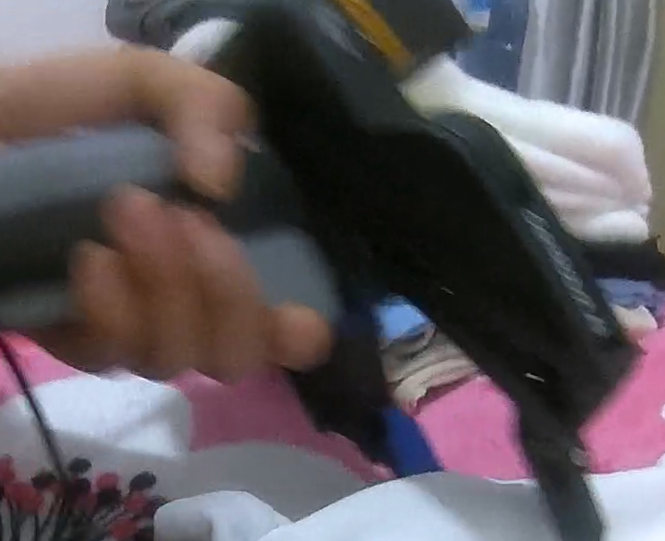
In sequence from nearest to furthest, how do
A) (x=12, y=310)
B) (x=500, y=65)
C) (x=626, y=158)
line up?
(x=12, y=310) < (x=626, y=158) < (x=500, y=65)

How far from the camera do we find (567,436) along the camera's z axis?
0.528ft

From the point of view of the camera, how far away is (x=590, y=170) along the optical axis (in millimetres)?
319

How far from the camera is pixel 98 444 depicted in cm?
25.2

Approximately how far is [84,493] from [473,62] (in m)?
1.51

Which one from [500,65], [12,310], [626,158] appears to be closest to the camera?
[12,310]

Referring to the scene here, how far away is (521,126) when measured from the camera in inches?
11.97

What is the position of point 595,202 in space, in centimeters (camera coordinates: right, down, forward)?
(13.4, -3.9, 31.9)

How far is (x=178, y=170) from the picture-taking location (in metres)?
0.14

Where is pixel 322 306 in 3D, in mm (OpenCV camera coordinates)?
(-2, 9, 162)

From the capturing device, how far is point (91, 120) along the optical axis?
0.15 meters

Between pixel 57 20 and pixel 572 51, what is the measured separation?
1.11 m

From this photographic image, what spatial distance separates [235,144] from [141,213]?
2.8cm

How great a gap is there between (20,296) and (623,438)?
0.912ft

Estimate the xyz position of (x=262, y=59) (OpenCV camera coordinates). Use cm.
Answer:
(-1.5, -5.1, 15.4)

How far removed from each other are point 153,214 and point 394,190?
2.12 inches

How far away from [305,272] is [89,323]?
5.3cm

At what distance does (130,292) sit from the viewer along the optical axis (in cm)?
14.0

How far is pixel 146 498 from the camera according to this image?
0.746ft

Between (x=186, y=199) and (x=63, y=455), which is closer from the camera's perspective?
(x=186, y=199)

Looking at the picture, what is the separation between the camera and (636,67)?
141.4cm

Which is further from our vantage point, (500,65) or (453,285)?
(500,65)

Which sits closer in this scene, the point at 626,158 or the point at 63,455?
the point at 63,455
